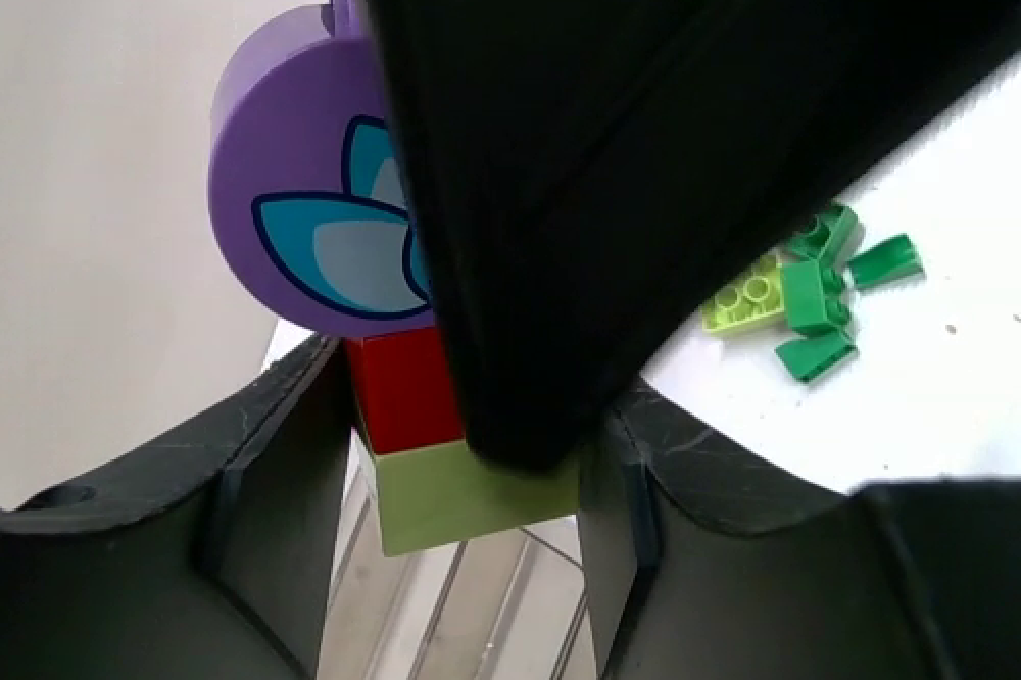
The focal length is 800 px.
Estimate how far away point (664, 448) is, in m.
0.088
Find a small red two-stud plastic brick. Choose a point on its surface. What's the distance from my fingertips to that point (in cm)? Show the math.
Where the fingertips would meet: at (456, 345), depth ≈ 14.9 cm
Small red two-stud plastic brick: at (403, 374), depth ≈ 11.3 cm
Forward = object depth - fingertip depth = 11.3 - 14.9 = -3.6 cm
Right of the fingertips ≈ -0.6 cm
Down from the fingertips ≈ 0.0 cm
Distance = sqrt(forward^2 + right^2 + down^2) = sqrt((-3.6)^2 + (-0.6)^2 + 0.0^2) = 3.6 cm
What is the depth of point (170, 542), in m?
0.066
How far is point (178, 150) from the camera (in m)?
0.580
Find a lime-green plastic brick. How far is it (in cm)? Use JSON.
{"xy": [752, 303], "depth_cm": 41.3}
